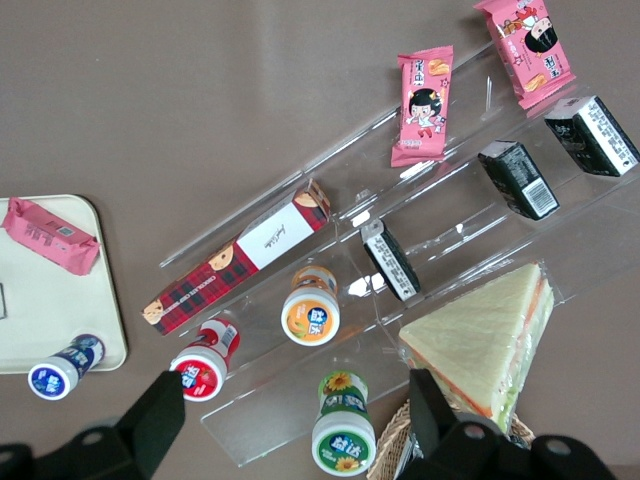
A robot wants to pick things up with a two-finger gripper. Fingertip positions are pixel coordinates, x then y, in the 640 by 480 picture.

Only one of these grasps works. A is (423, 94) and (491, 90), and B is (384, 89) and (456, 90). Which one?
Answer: B

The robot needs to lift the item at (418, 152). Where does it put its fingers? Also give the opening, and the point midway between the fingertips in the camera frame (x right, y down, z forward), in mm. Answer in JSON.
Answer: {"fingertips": [[387, 108], [450, 110]], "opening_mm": 70, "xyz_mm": [106, -147, 431]}

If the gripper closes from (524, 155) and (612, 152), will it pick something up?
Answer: No

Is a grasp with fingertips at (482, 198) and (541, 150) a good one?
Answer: Yes

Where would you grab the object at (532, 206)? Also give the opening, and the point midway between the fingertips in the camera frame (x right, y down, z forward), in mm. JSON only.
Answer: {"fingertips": [[475, 197], [554, 160]], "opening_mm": 80, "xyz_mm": [185, -60, 373]}

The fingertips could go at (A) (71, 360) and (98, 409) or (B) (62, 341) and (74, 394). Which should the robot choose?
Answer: B

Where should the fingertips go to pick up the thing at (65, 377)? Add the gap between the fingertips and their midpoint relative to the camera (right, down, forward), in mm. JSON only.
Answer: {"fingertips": [[44, 348], [85, 387]], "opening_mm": 76, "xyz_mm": [-357, 176, 526]}

